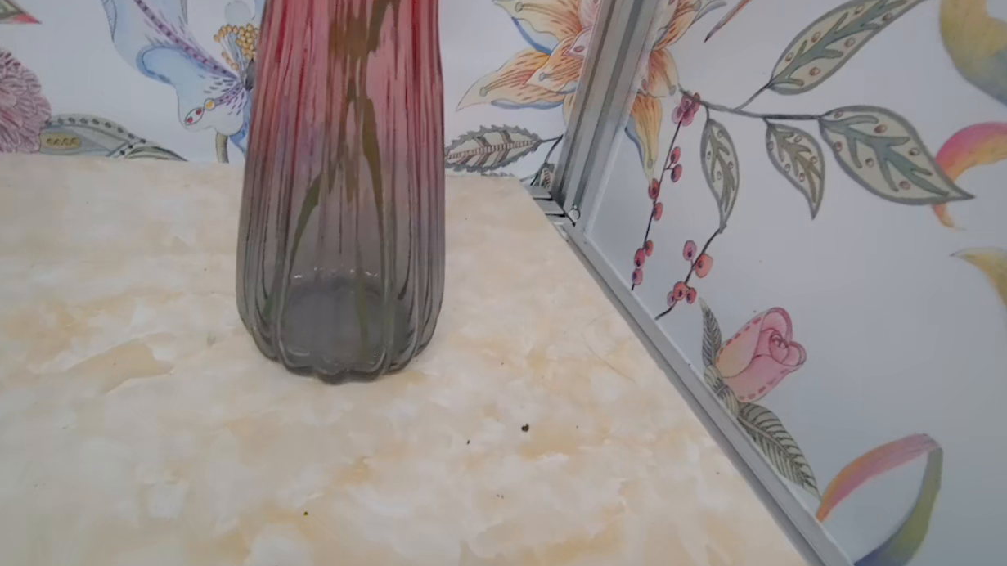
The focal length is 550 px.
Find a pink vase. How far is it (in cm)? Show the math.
Pixel: (342, 198)
Opposite edges: (250, 124), (443, 136)
Span in pixels = sqrt((443 - 250)^2 + (136 - 124)^2) = 193 px
Actual span: about 7.9 cm
Depth = focal length * actual span / span in pixels = 550 * 7.9 / 193 = 22.5 cm
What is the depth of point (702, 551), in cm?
24.3
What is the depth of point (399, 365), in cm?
27.4
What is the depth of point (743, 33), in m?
0.37
